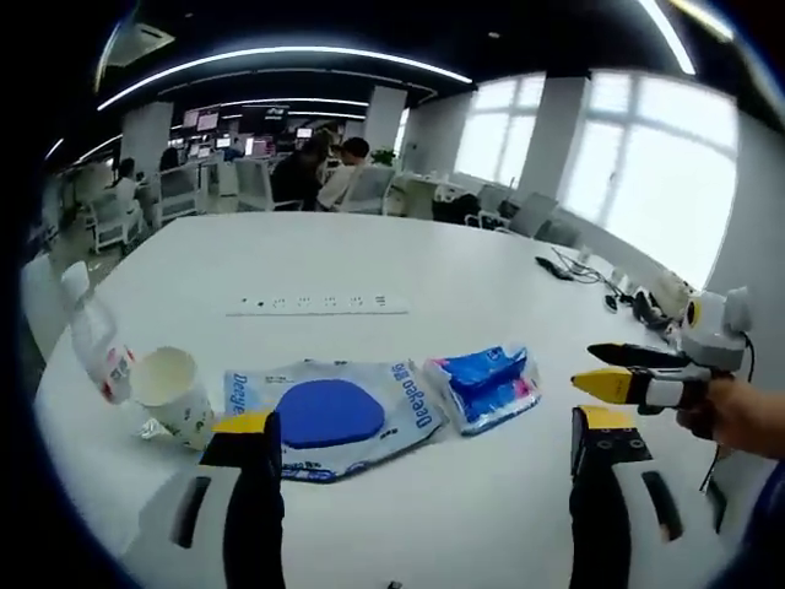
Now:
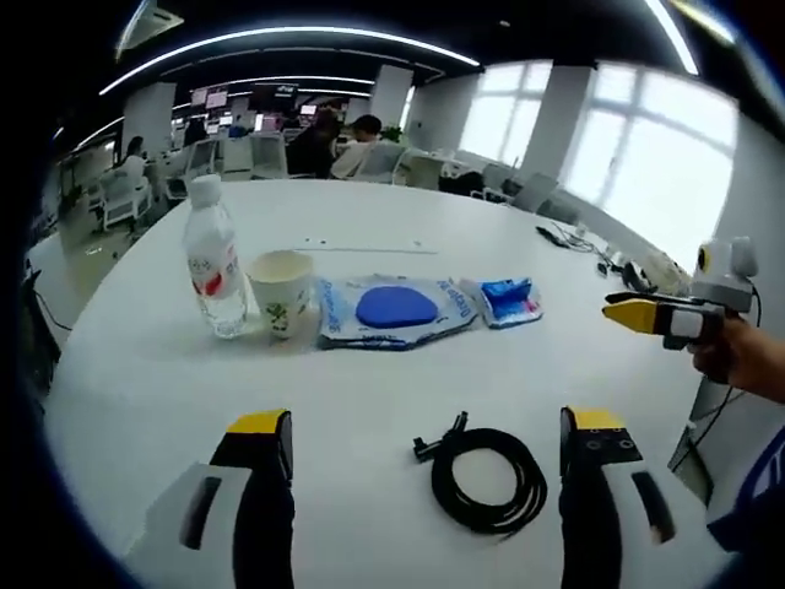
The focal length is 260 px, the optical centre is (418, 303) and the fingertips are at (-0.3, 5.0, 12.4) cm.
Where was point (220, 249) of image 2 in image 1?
[99, 356]
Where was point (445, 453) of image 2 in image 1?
out of view
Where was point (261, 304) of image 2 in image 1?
[155, 417]
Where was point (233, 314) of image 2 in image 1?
[140, 418]
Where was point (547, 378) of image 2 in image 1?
[538, 490]
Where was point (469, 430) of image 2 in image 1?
out of view
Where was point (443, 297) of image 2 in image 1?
[395, 395]
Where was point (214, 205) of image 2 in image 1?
[87, 306]
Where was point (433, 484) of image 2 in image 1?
out of view
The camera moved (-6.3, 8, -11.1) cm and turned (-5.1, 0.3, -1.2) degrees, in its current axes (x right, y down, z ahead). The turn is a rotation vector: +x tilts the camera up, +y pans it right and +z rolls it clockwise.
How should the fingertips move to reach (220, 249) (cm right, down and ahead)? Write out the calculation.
Same point in image 1: (99, 356)
Lens distortion: too large to triangulate
Depth by eye ≈ 18.4 cm
Right of the camera ≈ -18.2 cm
Down from the camera ≈ -4.9 cm
Offset = (right, down, depth) - fingertips = (-18.2, -4.9, 18.4) - (-0.3, 5.0, 12.4) = (-17.9, -9.9, 6.0) cm
Is that point where the fingertips would close? no
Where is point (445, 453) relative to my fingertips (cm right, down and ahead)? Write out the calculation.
Same point in image 1: out of view, so can't triangulate
Depth by eye ≈ 19.0 cm
Right of the camera ≈ 2.3 cm
Down from the camera ≈ 12.5 cm
Offset = (right, down, depth) - fingertips = (2.3, 12.5, 19.0) - (-0.3, 5.0, 12.4) = (2.6, 7.5, 6.6) cm
Is that point where the fingertips would close? no
